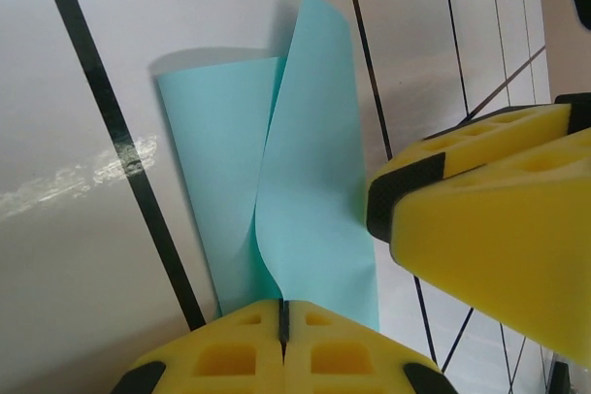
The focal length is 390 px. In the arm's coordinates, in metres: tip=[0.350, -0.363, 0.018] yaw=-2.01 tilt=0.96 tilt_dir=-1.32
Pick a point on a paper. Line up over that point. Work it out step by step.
Paper: pixel (279, 202)
Going straight down, the gripper lands at: (260, 313)
Gap right in the image ≈ 0.002 m
Gap up in the image ≈ 0.029 m
Image right, in the arm's axes = (cos(yaw), sin(yaw)) = (cos(-2.01), sin(-2.01)) = (-0.425, -0.905)
Image up, in the arm's axes = (-sin(yaw), cos(yaw)) = (0.905, -0.425)
Move = gap right × image right + gap up × image up = 0.002 × (-0.425, -0.905) + 0.029 × (0.905, -0.425) = (0.025, -0.014) m
New position = tip + move = (0.350, -0.363) + (0.025, -0.014) = (0.375, -0.377) m
Length of the move = √(0.025² + (-0.014)²) = 0.029 m
Lined up before the move (within 0.02 m)? 0.029 ≥ 0.02, so no
